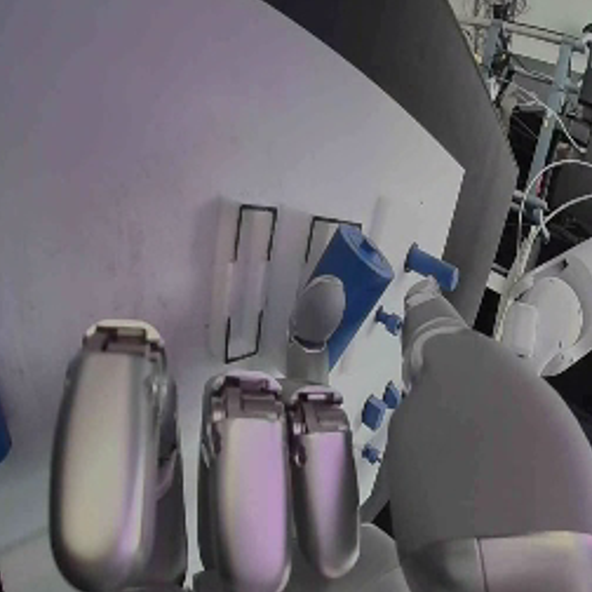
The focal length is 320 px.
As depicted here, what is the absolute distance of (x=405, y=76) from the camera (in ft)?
0.628

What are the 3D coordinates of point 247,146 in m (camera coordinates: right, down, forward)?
(-0.021, -0.049, 0.128)

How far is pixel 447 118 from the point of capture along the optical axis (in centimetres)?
25.0

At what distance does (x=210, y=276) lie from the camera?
133mm

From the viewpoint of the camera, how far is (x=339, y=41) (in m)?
0.145

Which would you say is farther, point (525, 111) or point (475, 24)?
point (525, 111)

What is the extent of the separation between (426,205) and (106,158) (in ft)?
0.798

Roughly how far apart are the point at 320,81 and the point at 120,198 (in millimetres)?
101

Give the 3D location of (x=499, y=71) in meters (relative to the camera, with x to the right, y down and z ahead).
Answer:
(0.890, -0.877, 1.152)

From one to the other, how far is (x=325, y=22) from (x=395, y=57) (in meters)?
0.068

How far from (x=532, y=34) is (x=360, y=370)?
1.493 meters

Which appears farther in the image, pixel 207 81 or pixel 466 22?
pixel 466 22

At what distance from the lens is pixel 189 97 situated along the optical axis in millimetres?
105

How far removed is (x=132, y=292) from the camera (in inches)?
4.32

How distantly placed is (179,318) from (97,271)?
38mm

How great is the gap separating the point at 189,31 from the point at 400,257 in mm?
197

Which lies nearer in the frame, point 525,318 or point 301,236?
point 301,236

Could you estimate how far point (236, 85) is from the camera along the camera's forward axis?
0.116 m

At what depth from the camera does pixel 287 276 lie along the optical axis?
14.9cm

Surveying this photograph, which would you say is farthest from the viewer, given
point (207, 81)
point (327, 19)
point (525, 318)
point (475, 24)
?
point (475, 24)

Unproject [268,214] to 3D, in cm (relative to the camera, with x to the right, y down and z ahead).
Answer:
(-1.2, -2.7, 13.3)

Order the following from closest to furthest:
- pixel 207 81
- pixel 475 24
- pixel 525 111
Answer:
pixel 207 81
pixel 475 24
pixel 525 111

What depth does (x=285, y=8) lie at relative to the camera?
0.120 metres
